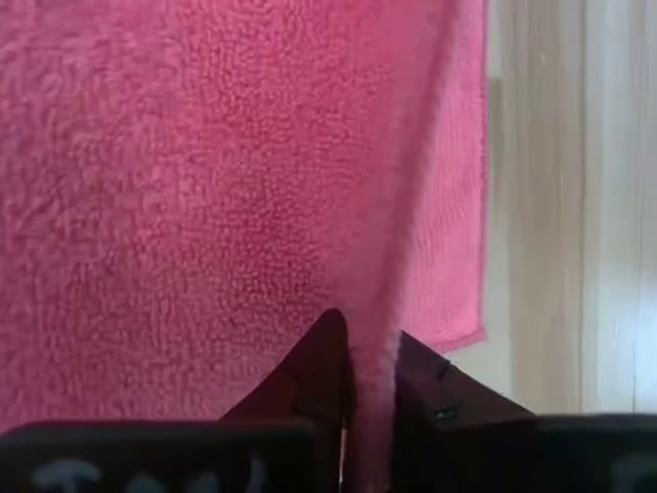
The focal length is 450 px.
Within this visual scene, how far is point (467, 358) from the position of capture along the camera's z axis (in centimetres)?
15.9

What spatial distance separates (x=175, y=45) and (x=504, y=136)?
0.103 meters

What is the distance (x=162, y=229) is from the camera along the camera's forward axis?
4.41 inches

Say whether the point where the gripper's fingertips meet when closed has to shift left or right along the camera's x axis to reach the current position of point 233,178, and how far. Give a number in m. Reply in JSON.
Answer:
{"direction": "left", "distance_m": 0.031}

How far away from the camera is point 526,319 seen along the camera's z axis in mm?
166

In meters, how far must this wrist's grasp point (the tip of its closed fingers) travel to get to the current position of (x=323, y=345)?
0.028

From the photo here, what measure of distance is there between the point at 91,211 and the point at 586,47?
163mm

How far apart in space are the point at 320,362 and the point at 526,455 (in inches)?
1.61

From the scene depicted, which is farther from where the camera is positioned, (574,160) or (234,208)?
(574,160)

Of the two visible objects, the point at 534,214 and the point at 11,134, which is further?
the point at 534,214

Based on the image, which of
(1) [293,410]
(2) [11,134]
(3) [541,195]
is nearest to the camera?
(1) [293,410]

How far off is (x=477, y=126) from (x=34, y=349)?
0.139 m

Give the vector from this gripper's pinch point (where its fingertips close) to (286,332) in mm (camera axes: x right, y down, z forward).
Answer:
(-17, 6, 19)

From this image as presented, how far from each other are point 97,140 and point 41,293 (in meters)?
0.039

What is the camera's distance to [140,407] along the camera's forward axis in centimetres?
11.6

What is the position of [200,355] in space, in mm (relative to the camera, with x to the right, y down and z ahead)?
(-35, 30, 121)

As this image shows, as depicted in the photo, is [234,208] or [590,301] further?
[590,301]

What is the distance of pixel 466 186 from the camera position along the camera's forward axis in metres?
0.144

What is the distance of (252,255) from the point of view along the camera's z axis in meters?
0.122

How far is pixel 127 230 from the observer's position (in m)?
0.109

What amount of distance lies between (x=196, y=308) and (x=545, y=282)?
0.410ft

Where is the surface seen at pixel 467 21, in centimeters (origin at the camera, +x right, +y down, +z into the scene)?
(4.1, -6.6, 13.3)

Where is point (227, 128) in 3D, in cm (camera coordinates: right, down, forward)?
(-2.6, -3.1, 11.4)

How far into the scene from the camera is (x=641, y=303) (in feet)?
0.624

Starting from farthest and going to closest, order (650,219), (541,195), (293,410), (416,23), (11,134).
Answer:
(650,219) > (541,195) > (416,23) > (11,134) > (293,410)

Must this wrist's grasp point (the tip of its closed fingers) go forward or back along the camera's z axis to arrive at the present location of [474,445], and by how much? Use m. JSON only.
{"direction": "back", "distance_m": 0.061}

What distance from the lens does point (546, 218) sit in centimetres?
16.1
